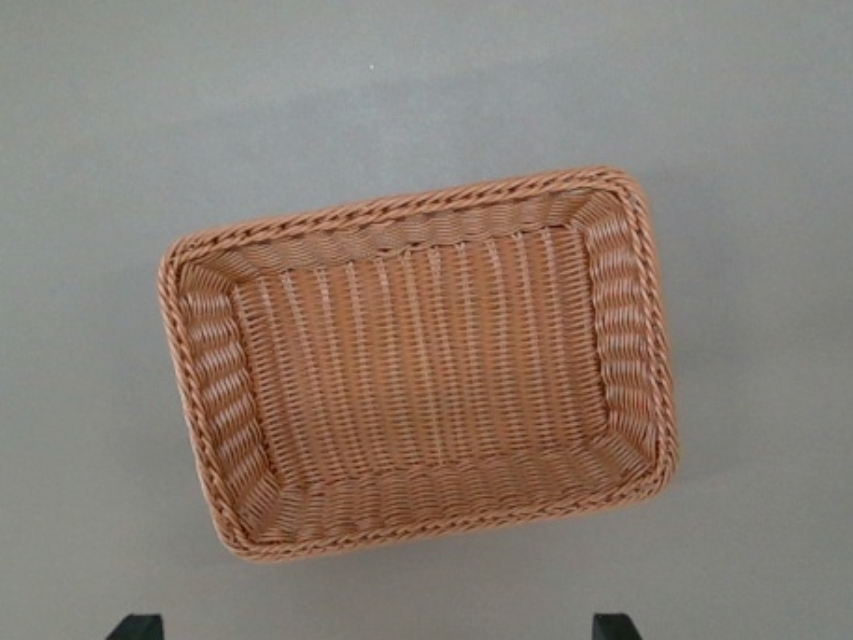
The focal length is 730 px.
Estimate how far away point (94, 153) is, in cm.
53.9
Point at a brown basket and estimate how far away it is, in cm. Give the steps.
Location: (433, 362)
Opposite edges: (183, 402), (662, 327)
Span in pixels = sqrt((662 - 183)^2 + (402 - 327)^2) = 485 px
Real span ≈ 33.9 cm
Depth = focal length * real span / span in pixels = 730 * 33.9 / 485 = 51.0 cm
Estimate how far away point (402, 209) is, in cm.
48.7
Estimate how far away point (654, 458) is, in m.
0.524
